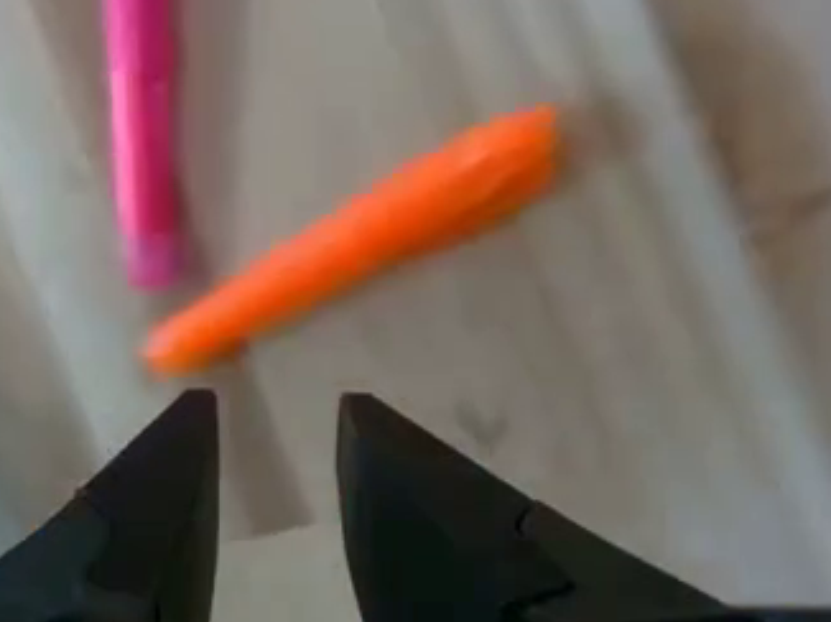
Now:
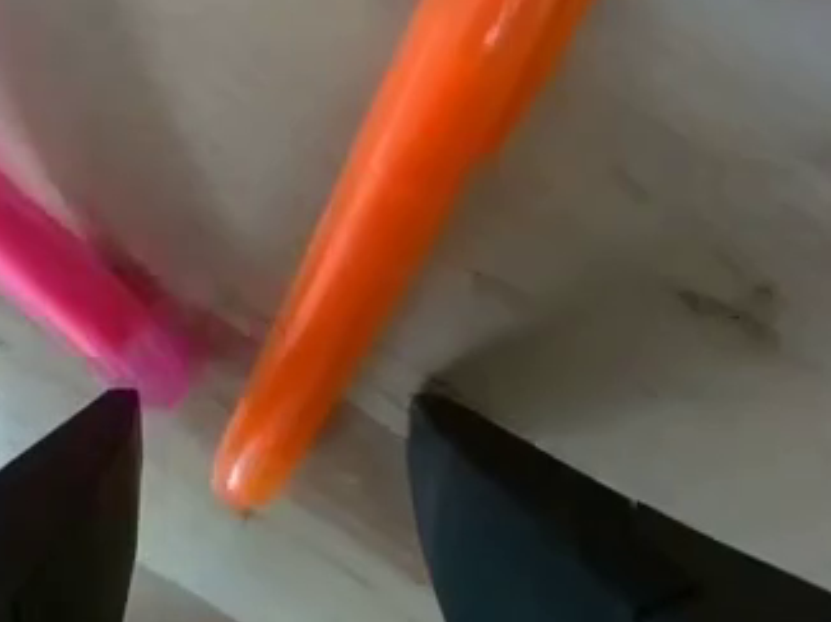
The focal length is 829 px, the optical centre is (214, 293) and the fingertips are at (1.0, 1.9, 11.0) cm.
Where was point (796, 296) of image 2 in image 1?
[517, 441]
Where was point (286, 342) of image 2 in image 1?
[236, 289]
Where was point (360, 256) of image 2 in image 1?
[307, 269]
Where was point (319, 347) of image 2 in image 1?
[252, 302]
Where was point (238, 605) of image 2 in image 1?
[103, 429]
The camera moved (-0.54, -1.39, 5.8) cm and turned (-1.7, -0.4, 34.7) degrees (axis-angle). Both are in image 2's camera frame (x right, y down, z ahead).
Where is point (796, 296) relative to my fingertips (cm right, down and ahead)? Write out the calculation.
In image 1: (517, 441)
Lens distortion: small
Without the rotation = (517, 441) rotated by (1.7, 0.4, -34.7) degrees = (546, 217)
Shift in x = 546 - 796 = -250 px
Pixels from centre = 546 - 214 = 332 px
Depth = (focal length × move right - pixels from centre × move ahead) / shift = (829 × (-0.54) - 332 × 5.8) / (-250) = (-447.66 - 1925.6) / (-250) = -2373.26 / (-250) = 9.5 cm
Right of the camera = (x - centre x) × depth / focal length = (796 - 214) × 9.5 / 829 = 6.7 cm
Down from the camera = (y - centre y) × depth / focal length = (296 - 293) × 9.5 / 829 = 0.0 cm
Offset = (right, down, depth) - fingertips = (6.7, 0.0, 9.5) - (1.0, 1.9, 11.0) = (5.7, -1.9, -1.5) cm
Between the fingers? no
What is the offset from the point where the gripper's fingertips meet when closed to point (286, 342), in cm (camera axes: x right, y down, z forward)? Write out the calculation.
In image 1: (236, 289)
Lens distortion: small
Without the rotation = (236, 289) rotated by (1.7, 0.4, -34.7) degrees = (228, 252)
Shift in y = 252 - 342 = -90 px
Pixels from centre = 252 - 293 = -41 px
Depth = (focal length × move down - pixels from centre × move ahead) / shift = (829 × (-1.39) - (-41) × 5.8) / (-90) = (-1152.31 - (-237.8)) / (-90) = -914.51 / (-90) = 10.2 cm
Right of the camera = (x - centre x) × depth / focal length = (286 - 214) × 10.2 / 829 = 0.9 cm
Down from the camera = (y - centre y) × depth / focal length = (342 - 293) × 10.2 / 829 = 0.6 cm
Offset = (right, down, depth) - fingertips = (0.9, 0.6, 10.2) - (1.0, 1.9, 11.0) = (-0.1, -1.3, -0.8) cm
Between the fingers? maybe
